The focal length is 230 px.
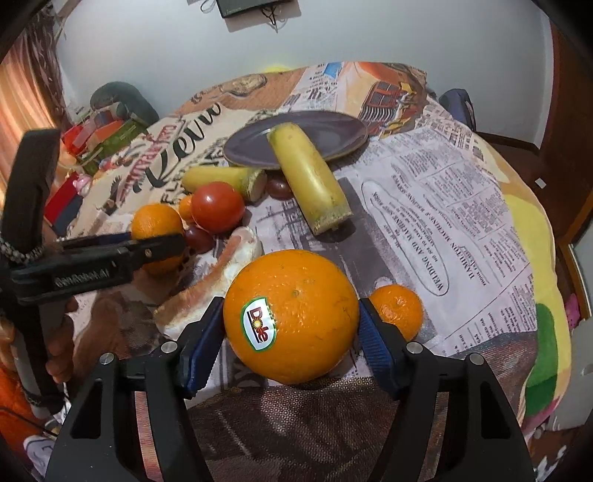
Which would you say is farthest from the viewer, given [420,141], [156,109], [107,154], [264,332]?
[156,109]

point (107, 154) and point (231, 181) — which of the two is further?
point (107, 154)

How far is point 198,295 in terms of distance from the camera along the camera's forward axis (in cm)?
14.4

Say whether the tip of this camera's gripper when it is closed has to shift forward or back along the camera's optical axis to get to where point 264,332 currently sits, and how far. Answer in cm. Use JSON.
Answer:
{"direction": "back", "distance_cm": 4.7}

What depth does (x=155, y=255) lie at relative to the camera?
0.141 m

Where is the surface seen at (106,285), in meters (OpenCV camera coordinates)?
(-0.100, 0.022, 0.094)

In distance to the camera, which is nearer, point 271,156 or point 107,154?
point 271,156

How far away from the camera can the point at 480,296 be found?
0.117m

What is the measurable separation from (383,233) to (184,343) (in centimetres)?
15.8

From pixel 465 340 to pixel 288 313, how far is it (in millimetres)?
121

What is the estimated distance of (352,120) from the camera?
0.936 ft

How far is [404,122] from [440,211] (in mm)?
190

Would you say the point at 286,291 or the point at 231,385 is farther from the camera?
the point at 231,385

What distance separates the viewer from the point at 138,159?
0.360 meters

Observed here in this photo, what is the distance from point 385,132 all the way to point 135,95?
5.336 ft

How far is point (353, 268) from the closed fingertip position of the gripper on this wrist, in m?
0.058

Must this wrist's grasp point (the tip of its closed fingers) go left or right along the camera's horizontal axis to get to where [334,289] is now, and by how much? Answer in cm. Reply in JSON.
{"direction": "right", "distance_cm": 1.8}

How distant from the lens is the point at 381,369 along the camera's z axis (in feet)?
0.229

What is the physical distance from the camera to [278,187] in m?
0.218

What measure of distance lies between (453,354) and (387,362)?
0.270ft

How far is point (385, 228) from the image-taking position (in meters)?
0.175

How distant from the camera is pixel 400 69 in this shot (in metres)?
0.392

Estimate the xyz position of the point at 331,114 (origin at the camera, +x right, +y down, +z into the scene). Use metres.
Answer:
(0.064, -0.203, 0.308)

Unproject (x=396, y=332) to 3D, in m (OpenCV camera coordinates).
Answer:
(0.042, 0.034, 0.078)

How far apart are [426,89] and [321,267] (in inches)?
27.45

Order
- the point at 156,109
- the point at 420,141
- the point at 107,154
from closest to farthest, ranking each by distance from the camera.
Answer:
1. the point at 420,141
2. the point at 107,154
3. the point at 156,109

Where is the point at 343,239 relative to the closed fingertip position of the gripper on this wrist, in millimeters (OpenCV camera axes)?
(41, -42, 48)
